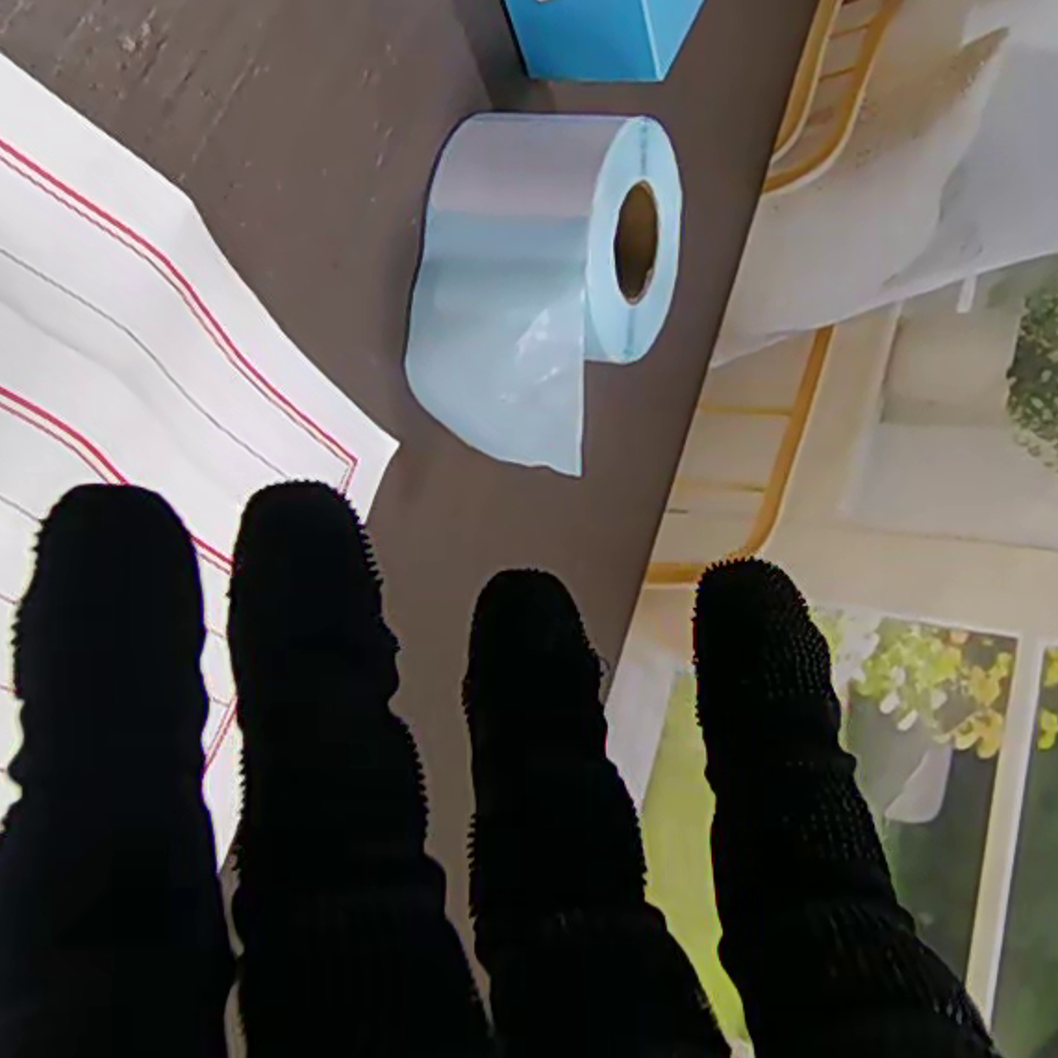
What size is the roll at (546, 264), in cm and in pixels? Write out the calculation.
True span ≈ 12.1 cm
Opposite edges: (515, 463), (571, 115)
Span in the image = √((571 − 515)² + (463 − 115)²) = 352 px
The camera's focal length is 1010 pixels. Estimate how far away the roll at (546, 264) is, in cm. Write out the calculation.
Distance from the camera = focal length × true span ÷ span in the image = 1010 × 12.1 ÷ 352 = 34.7 cm
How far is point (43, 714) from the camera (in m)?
0.085
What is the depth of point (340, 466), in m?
0.333
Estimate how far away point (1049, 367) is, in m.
0.528
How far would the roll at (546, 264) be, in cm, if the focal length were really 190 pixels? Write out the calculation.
Distance from the camera = focal length × true span ÷ span in the image = 190 × 12.1 ÷ 352 = 6.5 cm
